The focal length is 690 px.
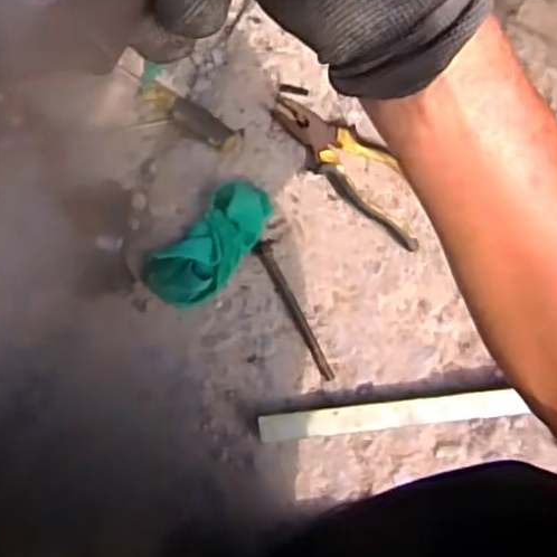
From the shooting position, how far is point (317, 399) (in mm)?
725

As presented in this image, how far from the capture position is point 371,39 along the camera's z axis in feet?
0.896

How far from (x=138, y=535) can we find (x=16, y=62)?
0.614 metres

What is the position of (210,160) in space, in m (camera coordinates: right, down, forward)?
(-0.070, -0.120, 0.695)

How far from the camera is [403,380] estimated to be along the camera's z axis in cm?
72.0

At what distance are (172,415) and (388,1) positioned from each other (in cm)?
52.9

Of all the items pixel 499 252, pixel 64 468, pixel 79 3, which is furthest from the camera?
pixel 64 468

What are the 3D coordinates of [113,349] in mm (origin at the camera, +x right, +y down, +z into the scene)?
(-165, 70, 684)

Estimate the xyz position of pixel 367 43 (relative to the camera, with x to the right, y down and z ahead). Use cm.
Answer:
(3.5, -9.4, 27.4)

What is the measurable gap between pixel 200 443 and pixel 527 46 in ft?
1.744

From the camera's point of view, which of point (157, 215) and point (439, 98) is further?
point (157, 215)

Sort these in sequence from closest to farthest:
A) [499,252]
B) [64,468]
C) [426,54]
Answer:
[426,54] → [499,252] → [64,468]

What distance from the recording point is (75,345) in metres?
0.684

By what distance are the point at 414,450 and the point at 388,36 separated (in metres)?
0.543

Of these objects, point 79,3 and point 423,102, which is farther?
point 423,102

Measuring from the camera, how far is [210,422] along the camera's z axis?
71.3cm

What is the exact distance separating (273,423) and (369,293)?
163mm

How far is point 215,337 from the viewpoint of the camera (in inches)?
27.57

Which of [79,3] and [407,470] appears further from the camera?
[407,470]

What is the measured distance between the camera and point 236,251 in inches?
27.15

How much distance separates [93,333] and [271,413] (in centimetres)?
19.7

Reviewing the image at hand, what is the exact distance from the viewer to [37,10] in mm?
166

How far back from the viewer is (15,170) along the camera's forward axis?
0.678 meters
